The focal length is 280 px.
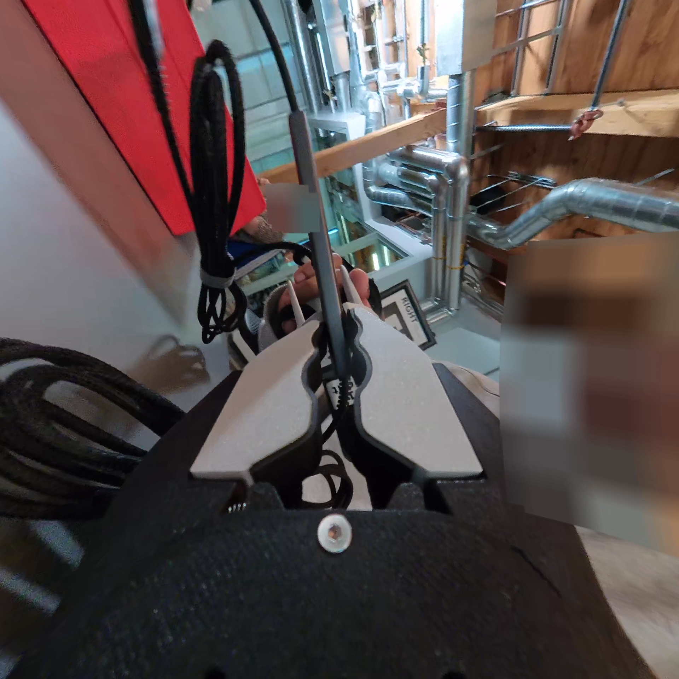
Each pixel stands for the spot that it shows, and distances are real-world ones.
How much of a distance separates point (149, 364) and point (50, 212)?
0.273ft

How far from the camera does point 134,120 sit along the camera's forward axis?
24.3 centimetres

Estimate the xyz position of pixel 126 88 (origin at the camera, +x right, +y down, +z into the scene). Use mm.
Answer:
(-172, -203, 231)

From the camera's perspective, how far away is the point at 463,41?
1958 millimetres

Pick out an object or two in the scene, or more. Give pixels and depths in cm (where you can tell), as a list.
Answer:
- wooden beam (386, 143): 267.6 cm
- grey strap (216, 279): 15.9 cm
- thin black cable (279, 52)
- slim dark grey plug sleeve (312, 205)
- red panel (110, 92): 23.0 cm

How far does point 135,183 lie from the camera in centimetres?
26.0

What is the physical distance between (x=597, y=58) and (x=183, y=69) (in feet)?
10.381

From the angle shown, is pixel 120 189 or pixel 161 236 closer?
pixel 120 189

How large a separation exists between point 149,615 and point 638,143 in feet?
10.519

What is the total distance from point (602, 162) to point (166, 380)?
329.7cm

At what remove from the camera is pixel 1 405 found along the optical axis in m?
0.075

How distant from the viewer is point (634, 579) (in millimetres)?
222

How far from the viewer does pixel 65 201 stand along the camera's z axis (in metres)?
0.149

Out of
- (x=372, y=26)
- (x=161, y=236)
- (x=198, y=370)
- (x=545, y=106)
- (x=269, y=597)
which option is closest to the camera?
(x=269, y=597)

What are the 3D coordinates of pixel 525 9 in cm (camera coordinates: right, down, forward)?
(144.2, -256.2, 221.1)

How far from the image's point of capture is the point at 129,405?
0.104 meters

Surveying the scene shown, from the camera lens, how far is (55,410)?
87 millimetres

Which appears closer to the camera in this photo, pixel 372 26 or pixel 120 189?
pixel 120 189
